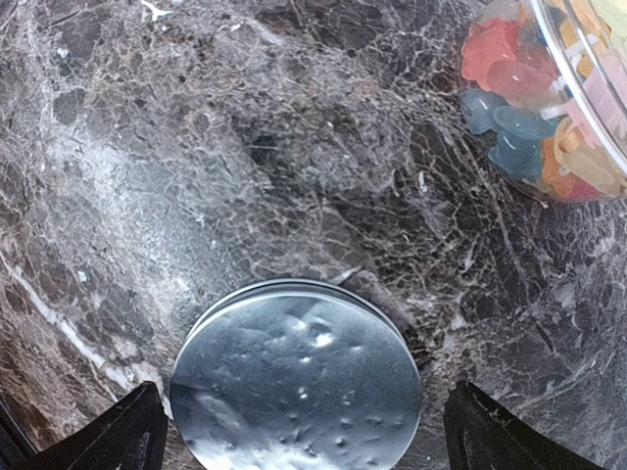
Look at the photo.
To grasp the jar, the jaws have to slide right.
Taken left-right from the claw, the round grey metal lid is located 0.1 inches left.
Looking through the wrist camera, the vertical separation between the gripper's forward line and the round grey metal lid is 0.3 inches up.
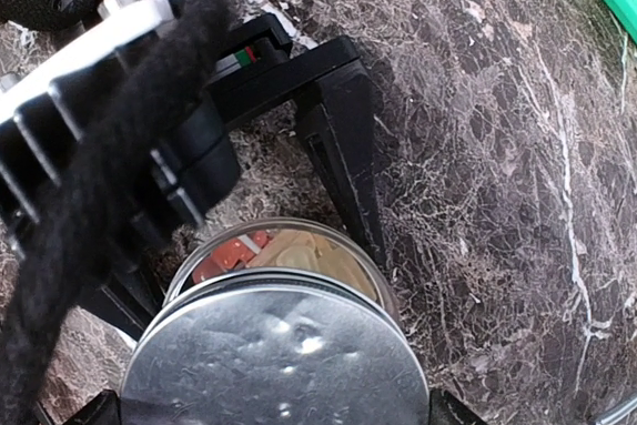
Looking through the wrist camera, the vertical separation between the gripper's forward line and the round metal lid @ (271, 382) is 0.7 inches up.
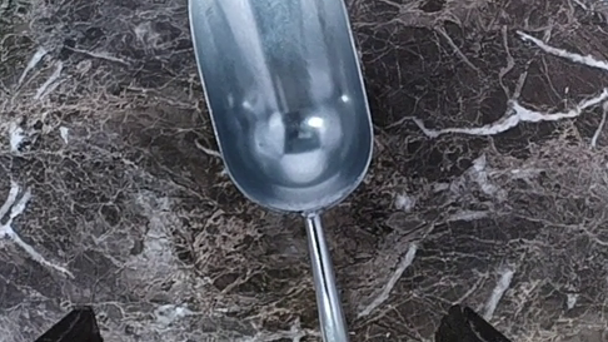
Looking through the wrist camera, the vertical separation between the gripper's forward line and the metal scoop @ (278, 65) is 1.4 inches up.
